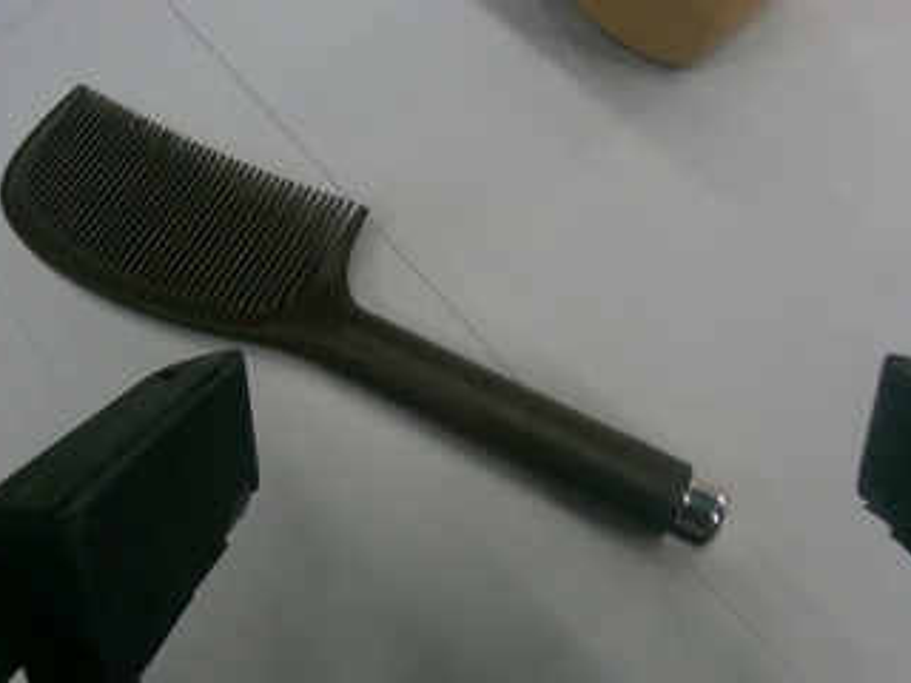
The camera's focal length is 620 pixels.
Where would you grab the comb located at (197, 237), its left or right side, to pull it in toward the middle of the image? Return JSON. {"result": "right"}
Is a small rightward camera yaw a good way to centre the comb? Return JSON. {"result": "no"}
